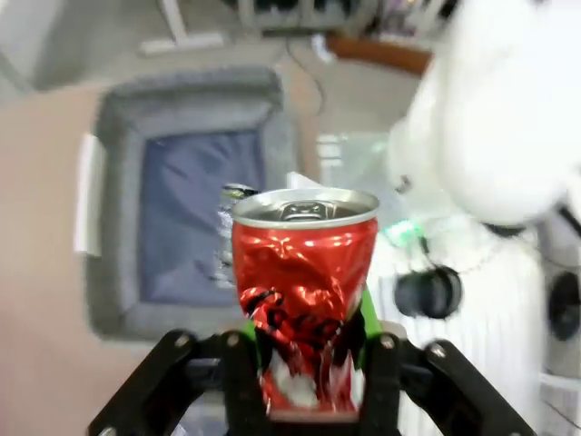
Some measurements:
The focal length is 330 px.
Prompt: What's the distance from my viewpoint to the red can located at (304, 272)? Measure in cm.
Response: That's 10.8 centimeters.

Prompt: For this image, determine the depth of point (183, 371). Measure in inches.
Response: About 4.0 inches from the camera.

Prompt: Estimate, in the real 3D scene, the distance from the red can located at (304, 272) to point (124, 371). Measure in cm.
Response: About 32.4 centimeters.

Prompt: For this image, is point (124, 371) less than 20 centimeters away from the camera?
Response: No.

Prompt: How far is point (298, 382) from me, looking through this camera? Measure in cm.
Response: It's about 12.0 centimeters away.

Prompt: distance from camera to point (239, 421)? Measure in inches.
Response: Around 3.0 inches.

